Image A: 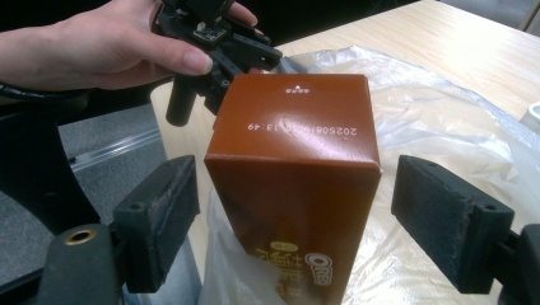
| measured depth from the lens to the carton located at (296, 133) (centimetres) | 9 |
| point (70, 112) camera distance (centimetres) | 30 |
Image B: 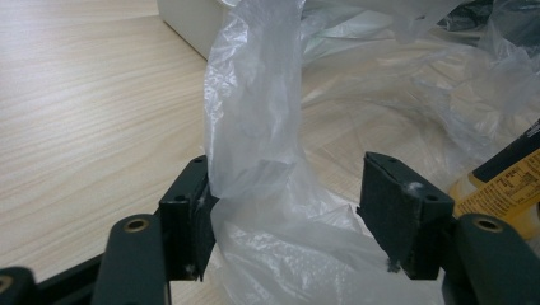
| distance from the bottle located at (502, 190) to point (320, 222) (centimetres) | 13 |
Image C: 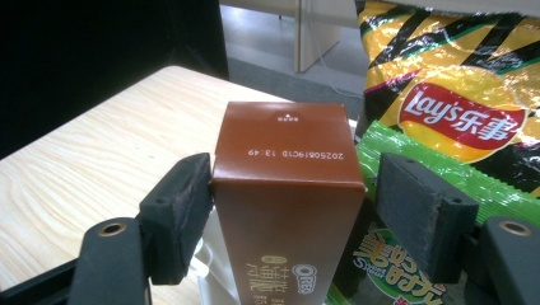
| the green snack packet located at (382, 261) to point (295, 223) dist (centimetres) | 13 |
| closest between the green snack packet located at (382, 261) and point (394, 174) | point (394, 174) |
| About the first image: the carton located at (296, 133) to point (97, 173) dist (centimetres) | 140 |
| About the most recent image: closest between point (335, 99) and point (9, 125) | point (9, 125) |
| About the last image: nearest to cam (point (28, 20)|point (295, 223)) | point (295, 223) |
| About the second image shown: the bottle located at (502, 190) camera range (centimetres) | 19 |
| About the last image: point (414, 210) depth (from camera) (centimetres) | 8 |
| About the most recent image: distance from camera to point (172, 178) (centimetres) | 8 |
